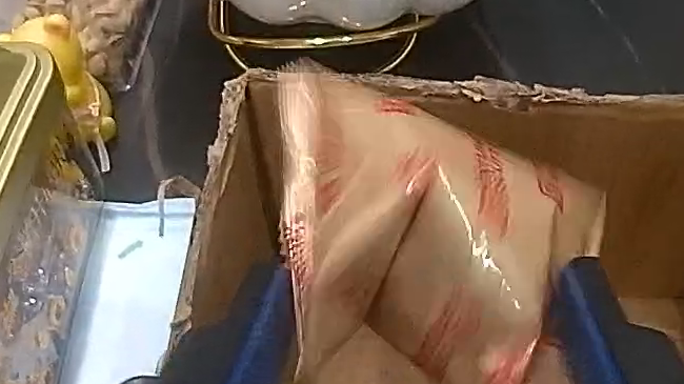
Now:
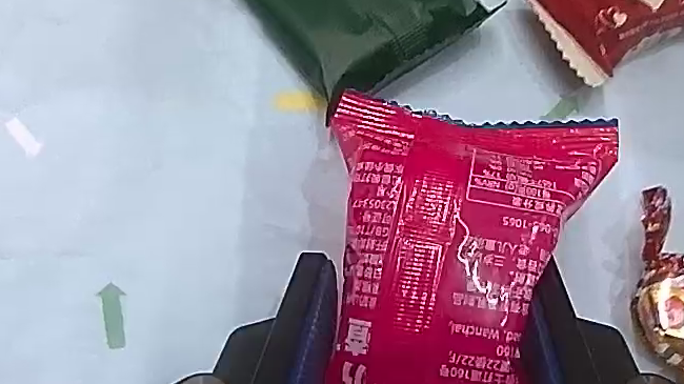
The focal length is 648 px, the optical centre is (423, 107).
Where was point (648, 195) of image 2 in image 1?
out of view
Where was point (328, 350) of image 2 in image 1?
on the gripper
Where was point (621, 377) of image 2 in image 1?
on the gripper
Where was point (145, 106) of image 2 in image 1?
out of view
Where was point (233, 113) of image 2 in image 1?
out of view
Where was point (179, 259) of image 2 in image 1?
out of view
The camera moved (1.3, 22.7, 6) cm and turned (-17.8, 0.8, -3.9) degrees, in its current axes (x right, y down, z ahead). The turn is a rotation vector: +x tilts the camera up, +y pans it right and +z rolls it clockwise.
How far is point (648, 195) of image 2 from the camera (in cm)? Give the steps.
Same point in image 1: out of view, so can't triangulate
Depth by eye ≈ 15.4 cm
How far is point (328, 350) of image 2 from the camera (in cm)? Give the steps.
Same point in image 1: it moves with the camera, so can't triangulate
Depth by eye ≈ 10.1 cm
